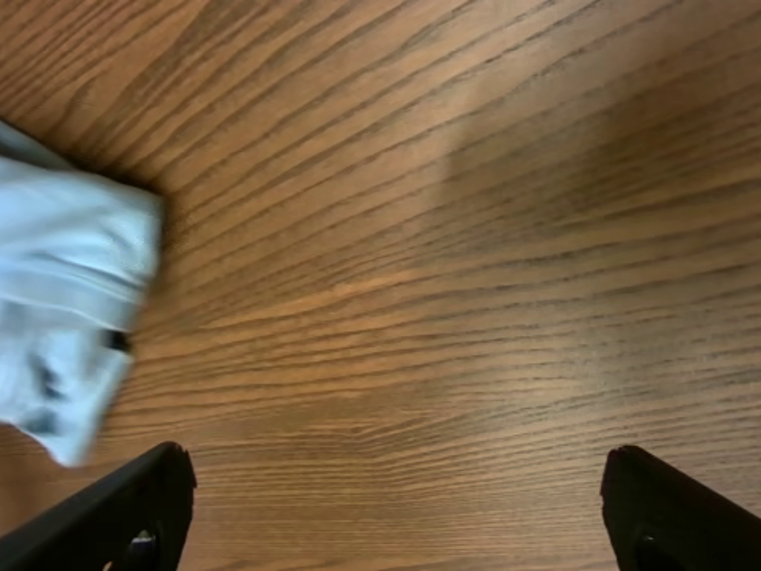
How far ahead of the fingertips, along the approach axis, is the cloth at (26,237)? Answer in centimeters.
14.6 cm forward.
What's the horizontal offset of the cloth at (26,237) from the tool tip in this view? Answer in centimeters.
For the cloth at (26,237): 16.9 cm left.
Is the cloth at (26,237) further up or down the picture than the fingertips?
The cloth at (26,237) is further up in the picture.
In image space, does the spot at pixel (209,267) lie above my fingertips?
Yes.
